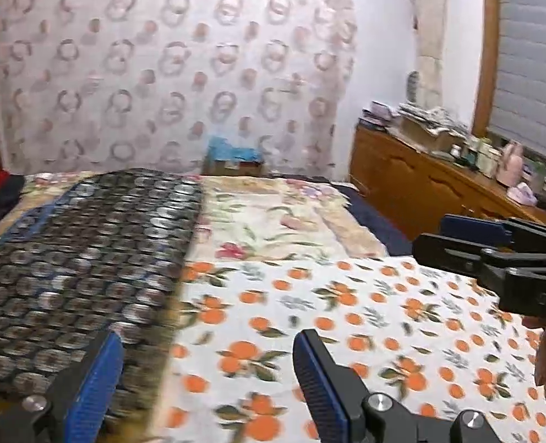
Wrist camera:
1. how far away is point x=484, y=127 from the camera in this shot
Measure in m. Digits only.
1.776
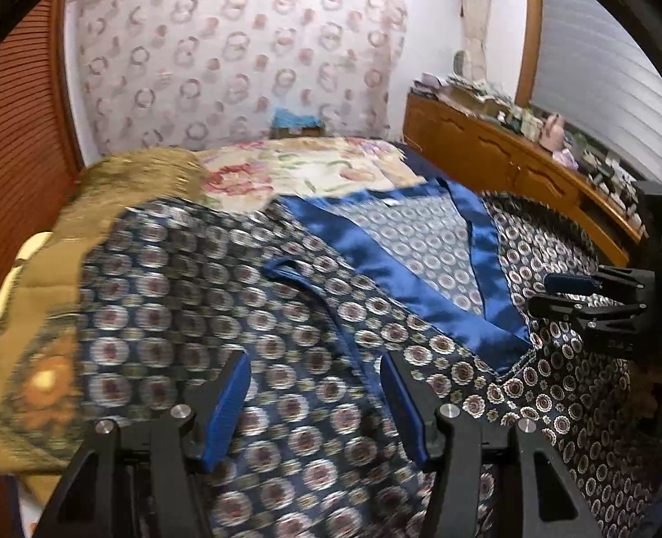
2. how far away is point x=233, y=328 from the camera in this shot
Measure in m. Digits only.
0.161
